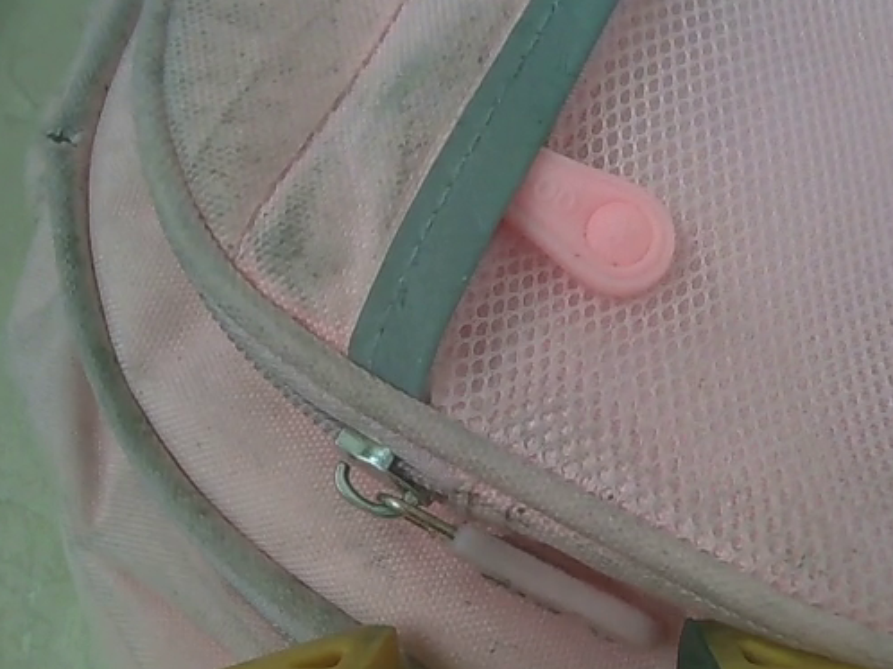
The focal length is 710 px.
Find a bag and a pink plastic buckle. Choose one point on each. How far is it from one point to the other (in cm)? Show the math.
Bag: pixel (752, 359), depth ≈ 9.4 cm
Pink plastic buckle: pixel (605, 230), depth ≈ 8.9 cm
Gap in the image plane ≈ 2.6 cm
Depth gap = 9.4 - 8.9 = 0.5 cm
Distance = sqrt(gap in the image plane^2 + depth gap^2) = sqrt(2.6^2 + 0.5^2) = 2.6 cm
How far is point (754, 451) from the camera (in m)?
0.091
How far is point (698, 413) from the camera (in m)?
0.091
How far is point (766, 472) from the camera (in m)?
0.090
